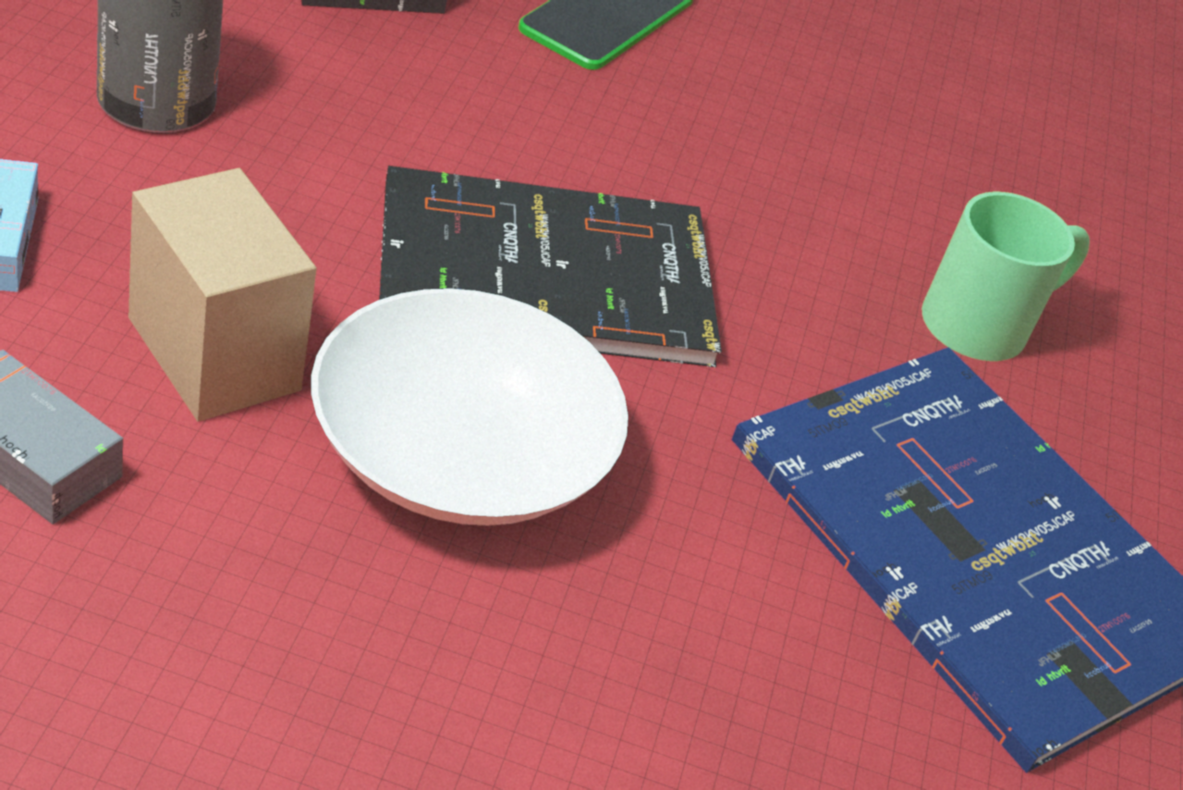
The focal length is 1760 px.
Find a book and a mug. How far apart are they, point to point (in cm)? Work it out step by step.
Book: at (558, 258), depth ≈ 107.5 cm
Mug: at (997, 286), depth ≈ 107.0 cm
Offset in the image plane ≈ 26.7 cm
Depth offset = 107.5 − 107.0 = 0.5 cm
Straight-line distance = √(offset in the image plane² + depth offset²) = √(26.7² + 0.5²) = 26.7 cm
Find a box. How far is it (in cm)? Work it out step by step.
Pixel: (219, 292)
Edge pixels: (196, 178), (248, 405)
Apparent size = √((248 − 196)² + (405 − 178)²) = 233 px
Real size ≈ 12.3 cm
Depth = focal length × real size ÷ apparent size = 1760 × 12.3 ÷ 233 = 92.9 cm
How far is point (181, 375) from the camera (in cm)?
93.6
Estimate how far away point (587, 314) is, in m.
1.043
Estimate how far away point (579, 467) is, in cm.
94.3
